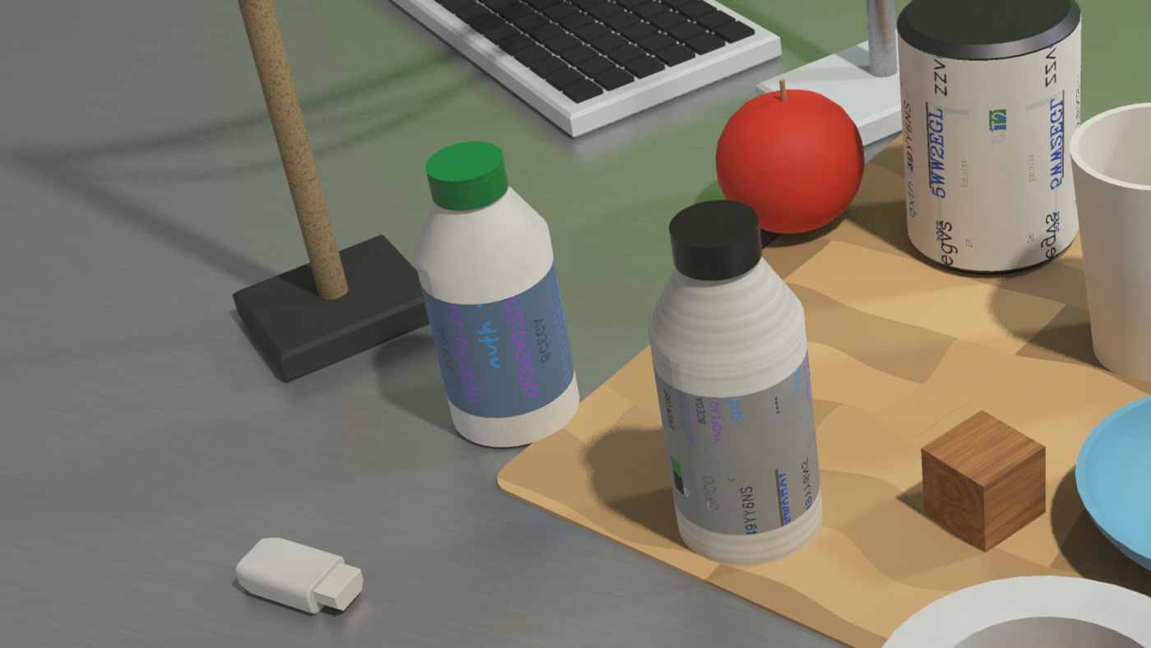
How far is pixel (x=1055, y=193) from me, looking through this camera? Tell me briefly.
Approximately 75.5 cm.
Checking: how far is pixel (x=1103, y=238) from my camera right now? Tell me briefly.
Roughly 66.9 cm from the viewpoint.
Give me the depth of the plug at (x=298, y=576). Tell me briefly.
That's 66.3 cm.
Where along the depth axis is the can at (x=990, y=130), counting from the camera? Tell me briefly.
Looks like 73.1 cm.
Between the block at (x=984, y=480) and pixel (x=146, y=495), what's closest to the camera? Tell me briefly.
That would be the block at (x=984, y=480).
